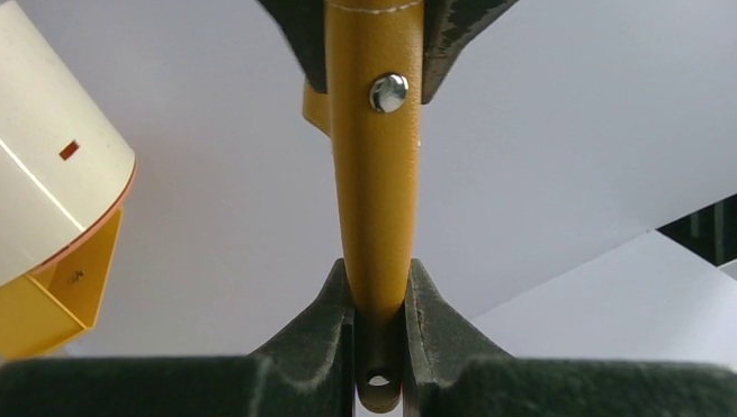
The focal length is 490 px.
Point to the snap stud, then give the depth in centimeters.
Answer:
(388, 92), 7.5 centimeters

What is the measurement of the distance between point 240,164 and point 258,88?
0.104 metres

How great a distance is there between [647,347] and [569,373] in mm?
811

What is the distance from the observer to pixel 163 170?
638 millimetres

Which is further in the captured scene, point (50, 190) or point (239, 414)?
point (50, 190)

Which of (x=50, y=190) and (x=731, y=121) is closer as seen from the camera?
(x=50, y=190)

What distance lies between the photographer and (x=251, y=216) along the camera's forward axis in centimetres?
68.9

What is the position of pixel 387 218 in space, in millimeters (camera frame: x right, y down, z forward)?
(4, 2, 91)

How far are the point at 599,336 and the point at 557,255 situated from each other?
159mm

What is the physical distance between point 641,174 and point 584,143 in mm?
150

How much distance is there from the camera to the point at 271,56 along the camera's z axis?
0.618 meters

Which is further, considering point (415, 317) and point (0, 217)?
point (0, 217)

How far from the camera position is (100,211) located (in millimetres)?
424

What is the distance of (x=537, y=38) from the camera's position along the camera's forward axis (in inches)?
26.63

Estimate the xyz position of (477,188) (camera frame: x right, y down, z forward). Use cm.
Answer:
(16.9, -3.1, 75.0)

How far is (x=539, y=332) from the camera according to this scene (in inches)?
31.14

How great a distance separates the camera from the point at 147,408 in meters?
0.032

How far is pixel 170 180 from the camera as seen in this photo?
0.645 m
